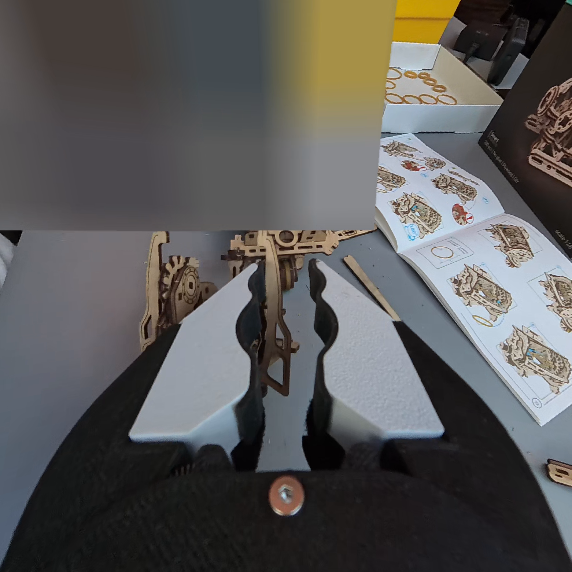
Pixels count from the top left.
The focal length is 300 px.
The scene depth at point <210, 346> is 3.4 in.
The scene depth at point <449, 252> is 9.9 in.
The scene depth at point <448, 306> is 8.8 in.
The scene depth at point <456, 294> is 9.0 in.
The scene depth at point <447, 134> is 14.8 in.
The scene depth at point <533, 218> is 11.8 in.
Point <517, 242> appears at a camera distance of 10.4 in.
The estimated distance from point <449, 252> to point <456, 294> is 1.6 in.
